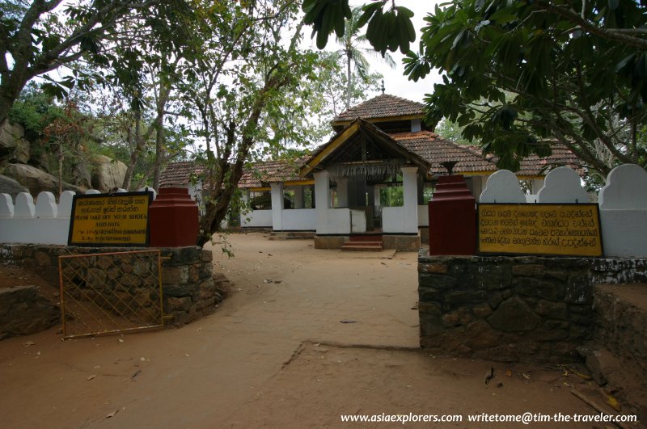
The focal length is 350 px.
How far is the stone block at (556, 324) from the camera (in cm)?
325.8
